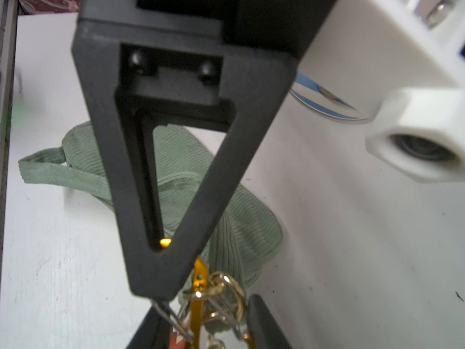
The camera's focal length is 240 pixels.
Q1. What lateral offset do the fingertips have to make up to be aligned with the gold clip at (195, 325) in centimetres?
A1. left by 0.4 cm

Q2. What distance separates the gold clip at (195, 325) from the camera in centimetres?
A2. 8.1 cm

